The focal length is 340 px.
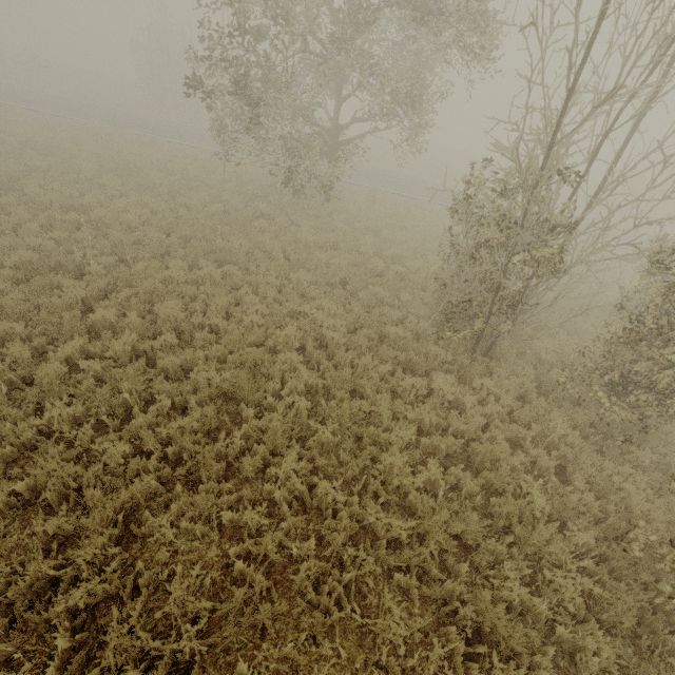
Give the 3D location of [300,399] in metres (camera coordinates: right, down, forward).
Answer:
(-0.66, 1.09, 5.97)

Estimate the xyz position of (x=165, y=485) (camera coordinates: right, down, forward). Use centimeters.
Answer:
(-248, 213, 486)

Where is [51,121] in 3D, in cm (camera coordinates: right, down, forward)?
(-1743, -1313, 2055)

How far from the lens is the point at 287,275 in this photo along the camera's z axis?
32.7 ft

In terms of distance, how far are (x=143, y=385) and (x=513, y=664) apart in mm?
6171

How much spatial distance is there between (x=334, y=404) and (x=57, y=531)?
3920 mm

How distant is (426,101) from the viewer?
12.4m

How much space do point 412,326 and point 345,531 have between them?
17.8 ft

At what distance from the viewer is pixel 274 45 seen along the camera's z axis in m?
11.1

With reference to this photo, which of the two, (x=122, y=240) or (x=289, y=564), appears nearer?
(x=289, y=564)

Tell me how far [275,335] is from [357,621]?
16.3 feet

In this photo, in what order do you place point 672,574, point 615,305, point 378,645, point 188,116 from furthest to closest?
point 188,116
point 615,305
point 672,574
point 378,645

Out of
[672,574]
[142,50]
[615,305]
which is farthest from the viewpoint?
[142,50]

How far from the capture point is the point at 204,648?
10.9 ft

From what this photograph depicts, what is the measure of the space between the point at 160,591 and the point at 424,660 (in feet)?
10.1

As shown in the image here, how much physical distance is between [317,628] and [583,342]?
9.98 metres

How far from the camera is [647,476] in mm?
6180

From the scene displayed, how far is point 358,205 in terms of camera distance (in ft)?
56.5

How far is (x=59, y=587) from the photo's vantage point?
3.78 m

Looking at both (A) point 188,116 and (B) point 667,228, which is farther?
(A) point 188,116

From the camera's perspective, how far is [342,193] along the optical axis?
17516 mm

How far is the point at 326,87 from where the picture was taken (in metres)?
16.7

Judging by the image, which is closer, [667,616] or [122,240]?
[667,616]
